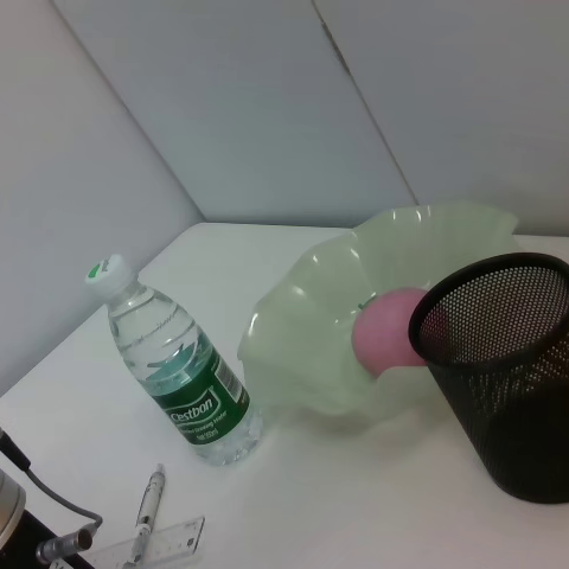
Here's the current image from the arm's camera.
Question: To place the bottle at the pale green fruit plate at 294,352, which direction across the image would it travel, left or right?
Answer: Right.

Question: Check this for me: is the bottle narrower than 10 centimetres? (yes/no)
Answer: Yes.

